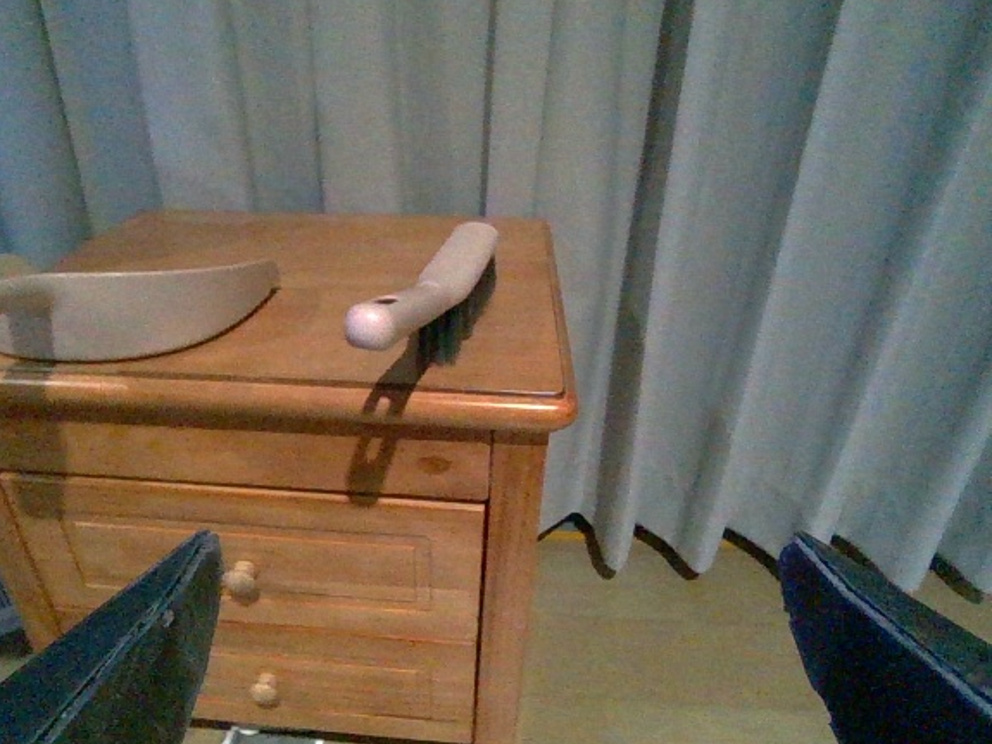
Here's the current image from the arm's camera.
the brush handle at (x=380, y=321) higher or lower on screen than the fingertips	higher
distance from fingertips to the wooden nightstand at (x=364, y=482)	396 millimeters
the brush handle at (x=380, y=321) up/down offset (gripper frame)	down: 56 millimeters
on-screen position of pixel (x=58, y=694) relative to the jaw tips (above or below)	below
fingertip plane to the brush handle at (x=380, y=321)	215 millimeters
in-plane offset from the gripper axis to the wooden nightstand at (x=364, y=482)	left: 63 millimeters; down: 225 millimeters
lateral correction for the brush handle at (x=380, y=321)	left
